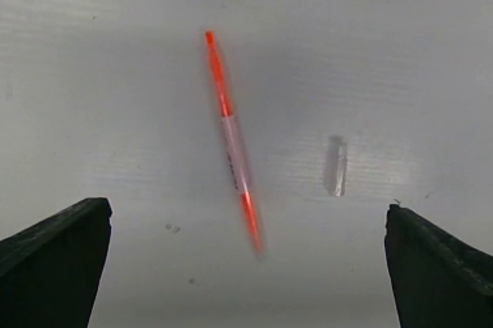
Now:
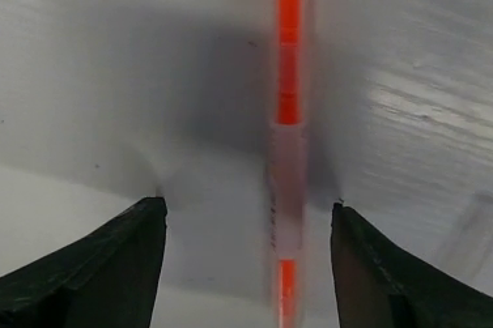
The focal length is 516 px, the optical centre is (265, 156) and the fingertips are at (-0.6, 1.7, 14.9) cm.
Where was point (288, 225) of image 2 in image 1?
[241, 172]
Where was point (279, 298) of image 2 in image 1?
[247, 224]
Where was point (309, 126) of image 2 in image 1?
[237, 114]
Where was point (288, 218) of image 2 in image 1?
[240, 168]
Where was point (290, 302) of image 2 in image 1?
[254, 224]
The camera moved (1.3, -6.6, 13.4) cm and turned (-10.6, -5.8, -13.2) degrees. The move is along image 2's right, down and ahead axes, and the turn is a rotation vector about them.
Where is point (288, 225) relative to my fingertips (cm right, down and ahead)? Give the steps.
Same point in image 1: (241, 172)
Lens distortion: small
Without the rotation = (241, 172) rotated by (10.6, 5.8, 13.2) degrees = (301, 77)
Parallax in y = 77 − 225 = -148 px
Pixels from centre = 77 − 156 = -79 px
Depth = (focal length × move down − pixels from centre × move ahead) ÷ parallax = (516 × (-6.6) − (-79) × 13.4) ÷ (-148) = (-3405.6 − (-1058.6)) ÷ (-148) = -2347 ÷ (-148) = 15.9 cm
Right of the camera = (x − centre x) × depth ÷ focal length = (288 − 265) × 15.9 ÷ 516 = 0.7 cm
Down from the camera = (y − centre y) × depth ÷ focal length = (225 − 156) × 15.9 ÷ 516 = 2.1 cm
From the fingertips = (right, down, depth) − fingertips = (0.7, 2.1, 15.9) − (-0.6, 1.7, 14.9) = (1.3, 0.4, 1.0) cm
Between the fingers? maybe
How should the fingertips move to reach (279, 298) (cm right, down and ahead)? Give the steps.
Same point in image 1: (247, 224)
Lens distortion: small
Without the rotation = (247, 224) rotated by (10.6, 5.8, 13.2) degrees = (295, 129)
Parallax in y = 129 − 298 = -169 px
Pixels from centre = 129 − 156 = -27 px
Depth = (focal length × move down − pixels from centre × move ahead) ÷ parallax = (516 × (-6.6) − (-27) × 13.4) ÷ (-169) = (-3405.6 − (-361.8)) ÷ (-169) = -3043.8 ÷ (-169) = 18.0 cm
Right of the camera = (x − centre x) × depth ÷ focal length = (279 − 265) × 18.0 ÷ 516 = 0.5 cm
Down from the camera = (y − centre y) × depth ÷ focal length = (298 − 156) × 18.0 ÷ 516 = 5.0 cm
From the fingertips = (right, down, depth) − fingertips = (0.5, 5.0, 18.0) − (-0.6, 1.7, 14.9) = (1.1, 3.3, 3.1) cm
Between the fingers? no
